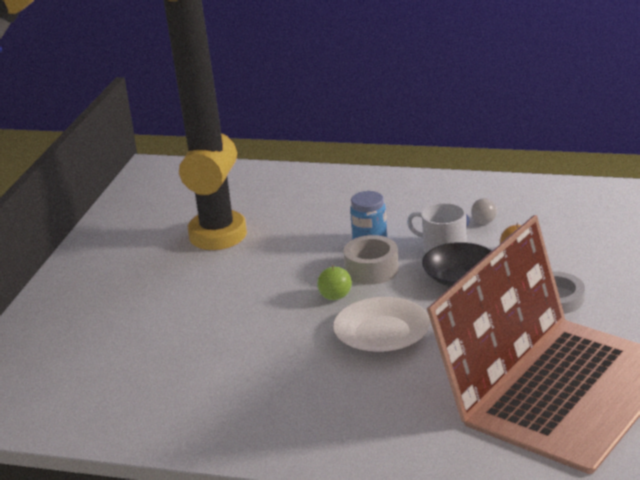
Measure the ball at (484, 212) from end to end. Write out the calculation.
Actual size ≈ 5.0 cm
Edges: (484, 198), (484, 223)
Size in the image = 223 − 198 = 25 px
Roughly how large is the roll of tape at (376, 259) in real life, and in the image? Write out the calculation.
Actual size ≈ 10.0 cm
Edges: (344, 261), (397, 258)
Size in the image = √((397 − 344)² + (261 − 258)²) = 53 px
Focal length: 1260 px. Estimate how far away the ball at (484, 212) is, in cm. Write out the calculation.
Depth = focal length × actual size / size in the image = 1260 × 5.0 / 25 = 252.0 cm
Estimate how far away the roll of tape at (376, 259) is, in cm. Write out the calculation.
Depth = focal length × actual size / size in the image = 1260 × 10.0 / 53 = 237.7 cm
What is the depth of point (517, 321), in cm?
211.2
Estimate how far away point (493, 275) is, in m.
2.061
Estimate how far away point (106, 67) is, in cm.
503.6
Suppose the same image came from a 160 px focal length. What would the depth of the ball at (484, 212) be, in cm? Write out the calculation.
Depth = focal length × actual size / size in the image = 160 × 5.0 / 25 = 32.0 cm
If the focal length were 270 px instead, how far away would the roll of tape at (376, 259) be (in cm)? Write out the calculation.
Depth = focal length × actual size / size in the image = 270 × 10.0 / 53 = 50.9 cm
